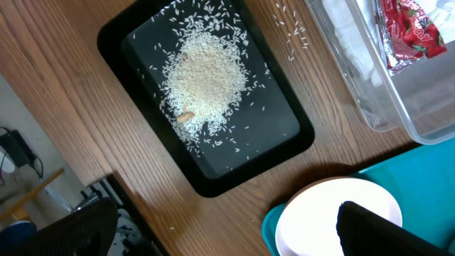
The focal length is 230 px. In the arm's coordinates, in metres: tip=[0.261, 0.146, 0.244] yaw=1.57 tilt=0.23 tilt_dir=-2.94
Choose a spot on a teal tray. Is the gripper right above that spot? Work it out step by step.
Teal tray: at (416, 174)
Where the gripper would land: (235, 112)
Offset right in the image ≈ 0.274 m
Offset up in the image ≈ -0.089 m
Image right, in the arm's axes = (cos(yaw), sin(yaw)) = (cos(1.57), sin(1.57)) = (0.001, 1.000)
Image up, in the arm's axes = (-sin(yaw), cos(yaw)) = (-1.000, 0.001)
Move = offset right × image right + offset up × image up = 0.274 × (0.001, 1.000) + (-0.089) × (-1.000, 0.001) = (0.089, 0.274) m
Goal = tip + move = (0.261, 0.146) + (0.089, 0.274) = (0.350, 0.420) m
Distance to move = √(0.089² + 0.274²) = 0.288 m
Lined up (within 0.02 m)? 0.288 ≥ 0.02, so no
